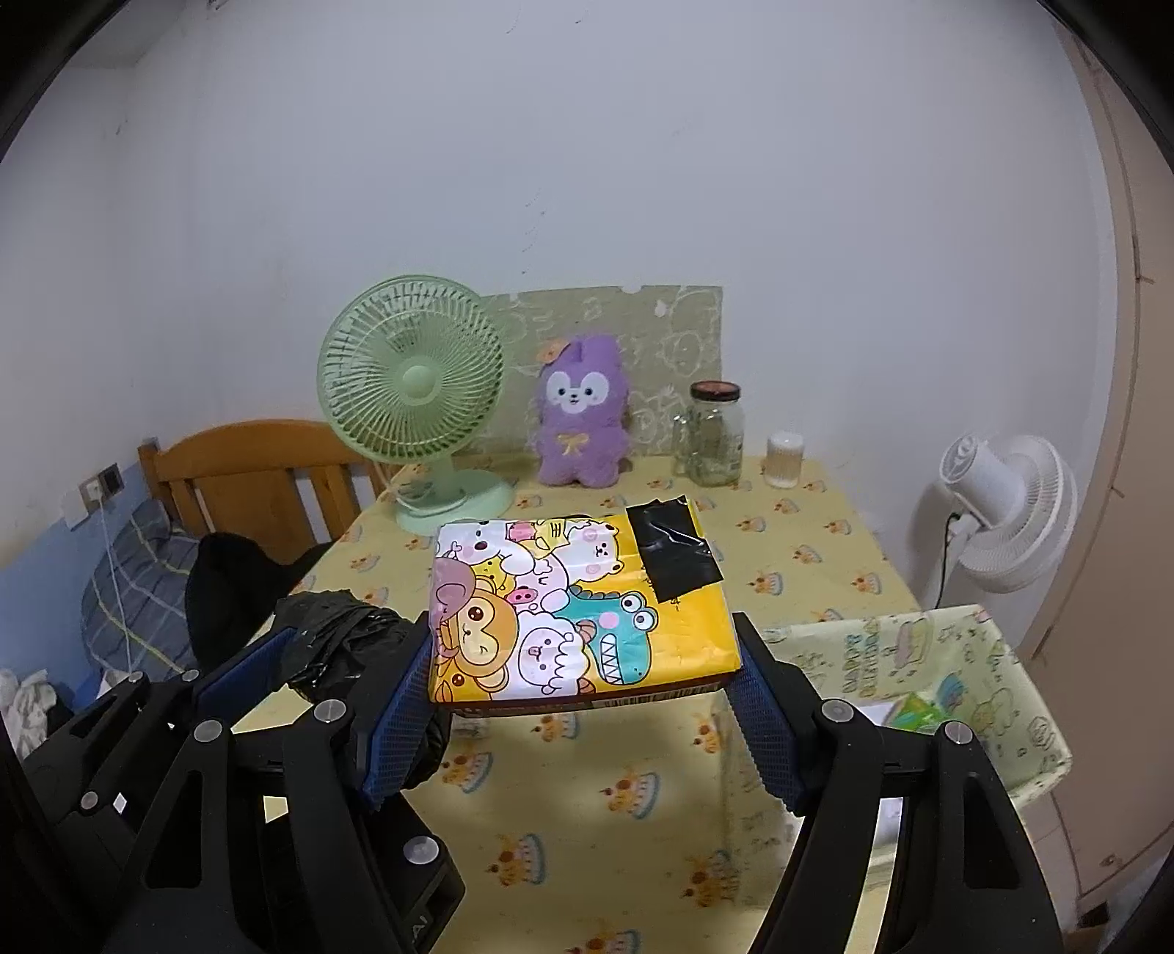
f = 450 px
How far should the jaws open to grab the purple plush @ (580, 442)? 11.9 cm
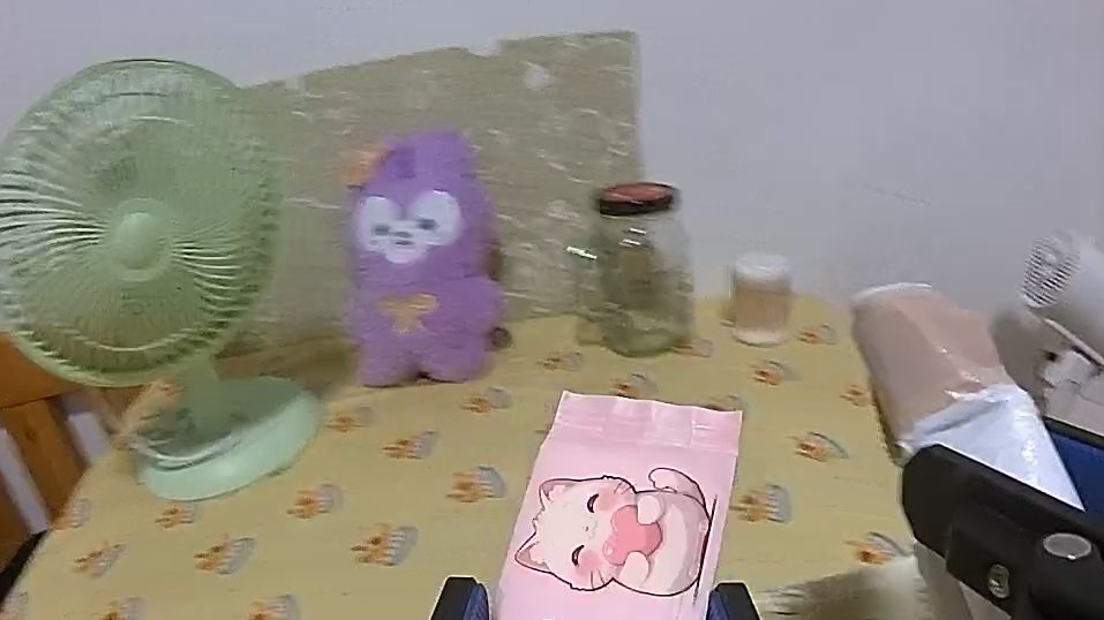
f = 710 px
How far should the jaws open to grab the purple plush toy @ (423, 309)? 11.8 cm
